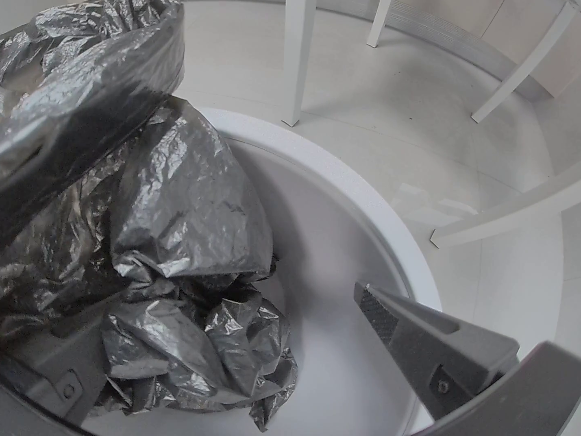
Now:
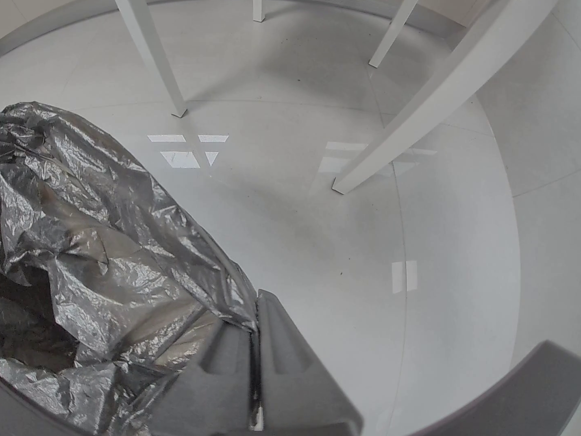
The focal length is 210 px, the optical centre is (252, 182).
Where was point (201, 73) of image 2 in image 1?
[315, 86]
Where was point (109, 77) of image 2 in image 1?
[213, 63]
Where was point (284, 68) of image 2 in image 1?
[397, 102]
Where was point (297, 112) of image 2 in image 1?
[408, 152]
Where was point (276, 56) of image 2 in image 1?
[390, 87]
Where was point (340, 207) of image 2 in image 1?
[432, 259]
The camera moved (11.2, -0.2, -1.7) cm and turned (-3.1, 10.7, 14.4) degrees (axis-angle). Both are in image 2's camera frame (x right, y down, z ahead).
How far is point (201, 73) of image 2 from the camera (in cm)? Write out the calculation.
Match in image 1: (315, 86)
Lens distortion: too large to triangulate
Depth ≈ 42.8 cm
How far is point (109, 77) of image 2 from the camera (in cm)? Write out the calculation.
Match in image 1: (213, 63)
Lens distortion: too large to triangulate
Depth ≈ 43.0 cm
